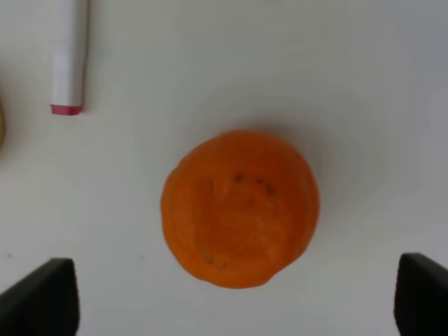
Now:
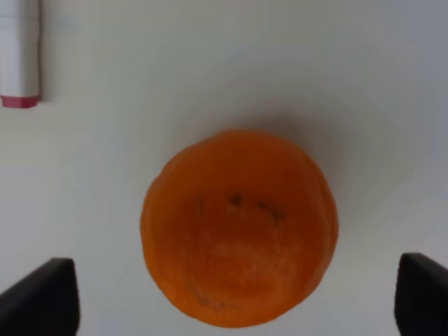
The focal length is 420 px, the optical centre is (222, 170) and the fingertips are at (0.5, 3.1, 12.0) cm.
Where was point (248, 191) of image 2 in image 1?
[248, 172]
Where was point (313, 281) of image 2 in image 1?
[299, 247]
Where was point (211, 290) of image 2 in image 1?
[216, 252]
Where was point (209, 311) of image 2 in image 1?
[214, 269]
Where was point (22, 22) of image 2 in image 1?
[73, 45]
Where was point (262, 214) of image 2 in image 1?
[259, 189]
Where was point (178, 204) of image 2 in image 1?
[192, 183]
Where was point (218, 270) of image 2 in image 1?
[222, 236]
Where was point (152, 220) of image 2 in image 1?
[171, 198]
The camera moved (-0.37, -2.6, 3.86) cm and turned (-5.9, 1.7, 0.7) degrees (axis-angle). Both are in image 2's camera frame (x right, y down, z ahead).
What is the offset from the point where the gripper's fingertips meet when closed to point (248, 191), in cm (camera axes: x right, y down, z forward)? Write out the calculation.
Same point in image 1: (248, 172)
Lens distortion: small
Corrected for the turn = (248, 172) rotated by (5.9, -1.7, -0.7) degrees = (235, 128)
Parallax in y = 128 - 191 = -63 px
Pixels from centre = 128 - 170 = -42 px
Depth = (focal length * move down - pixels from centre * move ahead) / parallax = (420 * (-2.6) - (-42) * 3.86) / (-63) = (-1092 - (-162.12)) / (-63) = -929.88 / (-63) = 14.8 cm
Right of the camera = (x - centre x) * depth / focal length = (248 - 222) * 14.8 / 420 = 0.9 cm
Down from the camera = (y - centre y) * depth / focal length = (191 - 170) * 14.8 / 420 = 0.7 cm
From the fingertips = (right, down, depth) - fingertips = (0.9, 0.7, 14.8) - (0.5, 3.1, 12.0) = (0.4, -2.4, 2.8) cm
Between the fingers? no
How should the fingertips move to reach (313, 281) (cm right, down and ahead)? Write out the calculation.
Same point in image 1: (299, 247)
Lens distortion: small
Corrected for the turn = (299, 247) rotated by (5.9, -1.7, -0.7) degrees = (286, 202)
Parallax in y = 202 - 281 = -79 px
Pixels from centre = 202 - 170 = 32 px
Depth = (focal length * move down - pixels from centre * move ahead) / parallax = (420 * (-2.6) - 32 * 3.86) / (-79) = (-1092 - 123.52) / (-79) = -1215.52 / (-79) = 15.4 cm
Right of the camera = (x - centre x) * depth / focal length = (313 - 222) * 15.4 / 420 = 3.3 cm
Down from the camera = (y - centre y) * depth / focal length = (281 - 170) * 15.4 / 420 = 4.1 cm
From the fingertips = (right, down, depth) - fingertips = (3.3, 4.1, 15.4) - (0.5, 3.1, 12.0) = (2.8, 1.0, 3.4) cm
Between the fingers? no
